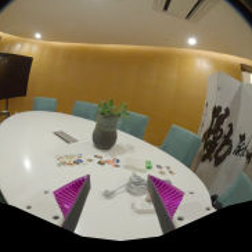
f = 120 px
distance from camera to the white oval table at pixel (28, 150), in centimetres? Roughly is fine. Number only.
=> 63
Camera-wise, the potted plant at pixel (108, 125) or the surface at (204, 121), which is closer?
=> potted plant at pixel (108, 125)
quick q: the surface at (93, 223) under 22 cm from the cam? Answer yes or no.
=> No
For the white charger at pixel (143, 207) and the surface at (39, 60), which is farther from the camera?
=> surface at (39, 60)
